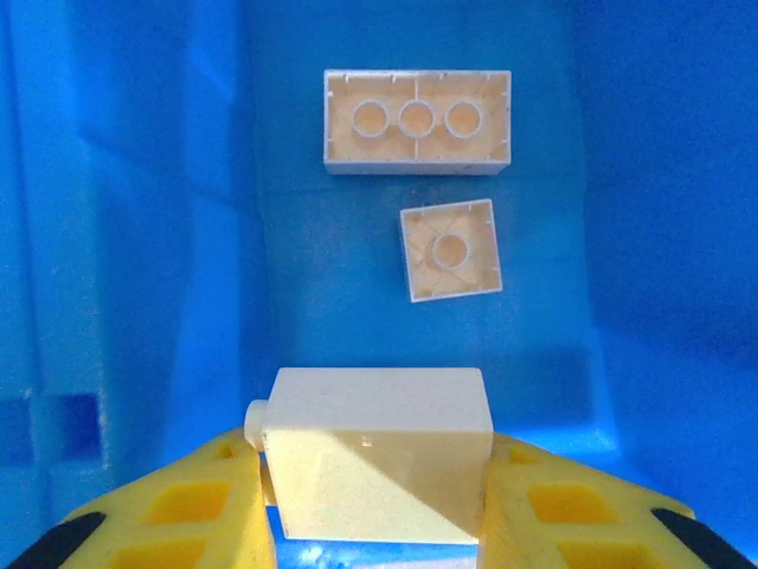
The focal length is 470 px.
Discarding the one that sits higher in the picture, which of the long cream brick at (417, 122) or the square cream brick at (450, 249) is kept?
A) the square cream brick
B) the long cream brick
A
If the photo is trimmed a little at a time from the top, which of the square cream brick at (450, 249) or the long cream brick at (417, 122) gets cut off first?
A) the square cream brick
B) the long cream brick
B
